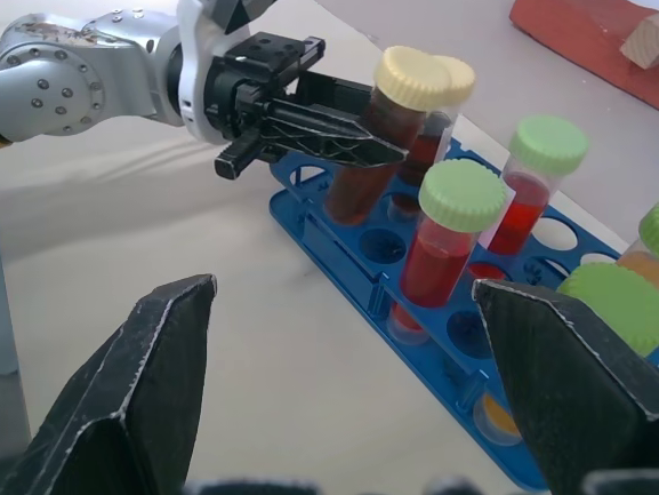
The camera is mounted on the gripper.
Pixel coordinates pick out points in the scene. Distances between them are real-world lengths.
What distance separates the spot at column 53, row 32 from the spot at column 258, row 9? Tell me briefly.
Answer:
roughly 0.110 m
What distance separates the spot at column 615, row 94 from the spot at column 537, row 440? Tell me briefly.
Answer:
roughly 0.498 m
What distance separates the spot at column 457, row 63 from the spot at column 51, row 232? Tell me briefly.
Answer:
roughly 0.275 m
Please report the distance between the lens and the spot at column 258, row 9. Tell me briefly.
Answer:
0.231 m or so.
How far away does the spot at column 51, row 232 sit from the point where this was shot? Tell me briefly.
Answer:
Depth: 0.294 m.
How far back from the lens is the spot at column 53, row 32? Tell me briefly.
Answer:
Around 0.228 m.
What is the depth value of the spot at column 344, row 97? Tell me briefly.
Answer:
Estimated at 0.262 m.
